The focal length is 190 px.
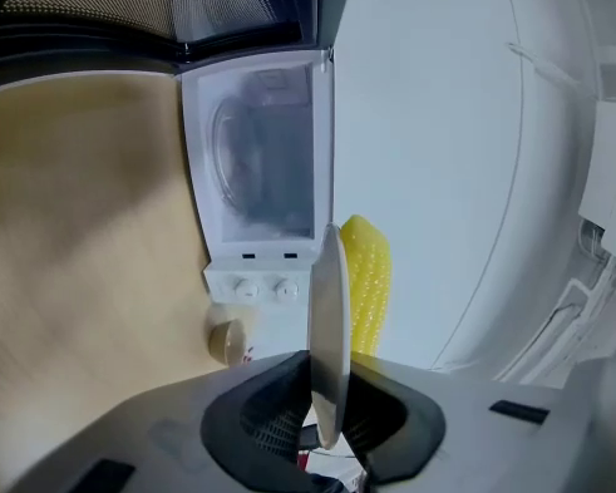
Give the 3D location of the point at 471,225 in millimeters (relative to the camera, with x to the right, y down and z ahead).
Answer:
(857, -125, 816)

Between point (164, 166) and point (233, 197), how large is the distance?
0.14 m

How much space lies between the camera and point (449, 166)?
2.318 ft

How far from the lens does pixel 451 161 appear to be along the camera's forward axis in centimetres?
69.6

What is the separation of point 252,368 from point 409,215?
2.994 ft

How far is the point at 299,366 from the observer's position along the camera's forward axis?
0.285ft

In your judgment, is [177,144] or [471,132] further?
[471,132]

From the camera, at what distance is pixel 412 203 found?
0.79 m

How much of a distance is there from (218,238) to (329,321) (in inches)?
11.52

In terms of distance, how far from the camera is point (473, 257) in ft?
2.95

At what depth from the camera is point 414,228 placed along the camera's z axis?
0.84 meters

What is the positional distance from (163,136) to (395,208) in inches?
33.20

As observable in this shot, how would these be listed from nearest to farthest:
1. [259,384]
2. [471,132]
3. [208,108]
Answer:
[259,384] → [208,108] → [471,132]

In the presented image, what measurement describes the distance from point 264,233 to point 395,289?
2.986 feet

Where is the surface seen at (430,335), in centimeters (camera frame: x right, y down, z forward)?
(91.6, 65.4, 117.1)

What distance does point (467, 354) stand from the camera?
1.33 metres

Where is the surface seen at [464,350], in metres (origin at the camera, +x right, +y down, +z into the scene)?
(1.452, 0.945, 1.297)

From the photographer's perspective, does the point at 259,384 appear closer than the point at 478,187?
Yes

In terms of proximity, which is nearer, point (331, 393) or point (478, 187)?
point (331, 393)

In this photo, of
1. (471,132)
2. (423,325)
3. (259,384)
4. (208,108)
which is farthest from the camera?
(423,325)

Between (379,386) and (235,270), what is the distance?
298 mm

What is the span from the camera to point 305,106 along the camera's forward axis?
1.346 feet

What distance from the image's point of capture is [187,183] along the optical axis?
0.29m
